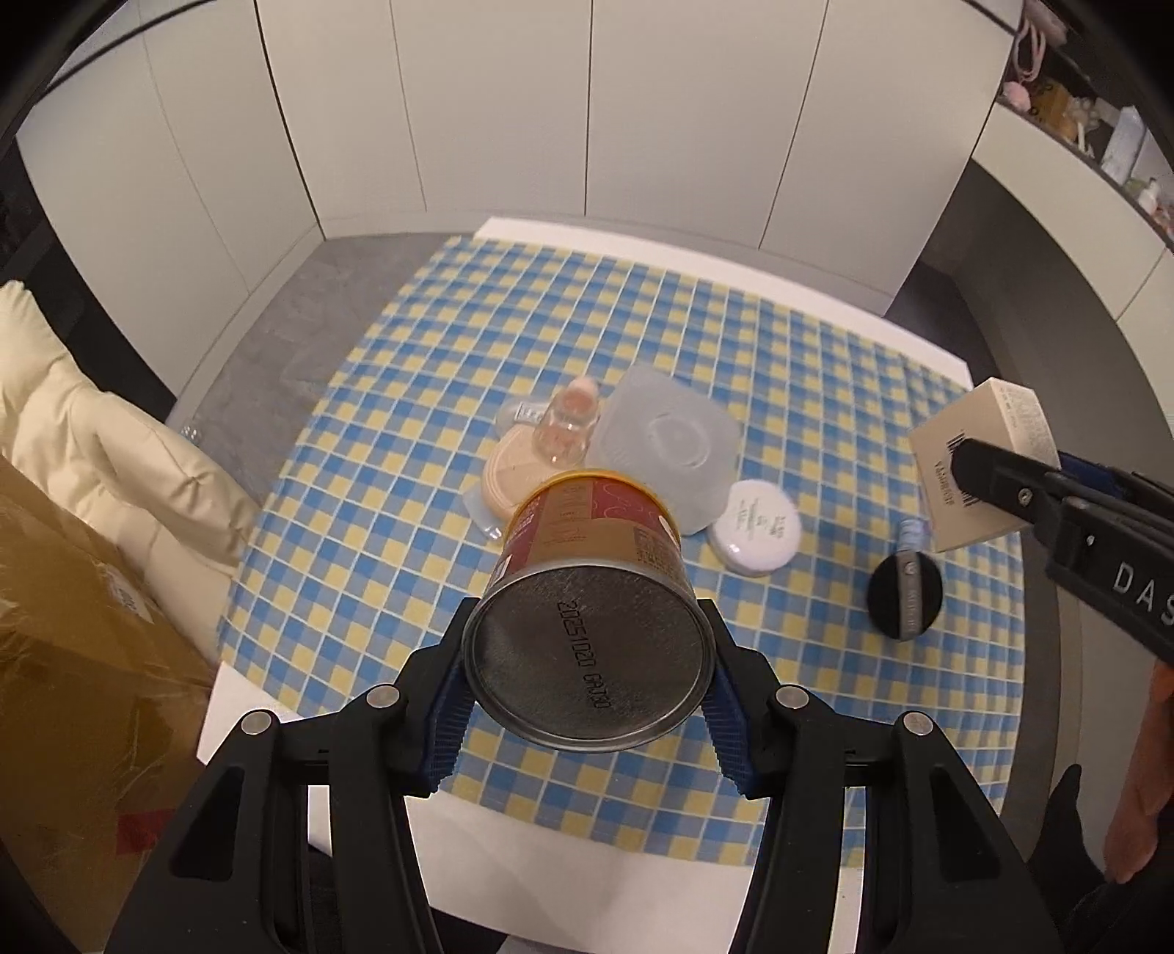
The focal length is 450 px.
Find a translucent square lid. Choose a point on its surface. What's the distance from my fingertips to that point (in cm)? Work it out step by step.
Where the fingertips would meet: at (583, 614), depth ≈ 13.1 cm
Translucent square lid: at (667, 448), depth ≈ 23.8 cm
Ahead = object depth - fingertip depth = 23.8 - 13.1 = 10.7 cm
Right of the fingertips ≈ 4.5 cm
Down from the fingertips ≈ -6.0 cm
Distance = √(ahead² + right² + down²) = √(10.7² + 4.5² + (-6.0)²) = 13.1 cm
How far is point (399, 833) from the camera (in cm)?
4.7
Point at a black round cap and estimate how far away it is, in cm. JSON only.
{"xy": [905, 594], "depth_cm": 21.3}
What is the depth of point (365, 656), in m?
0.22
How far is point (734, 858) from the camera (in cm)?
17.5
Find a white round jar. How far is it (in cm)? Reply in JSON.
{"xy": [756, 536], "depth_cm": 24.0}
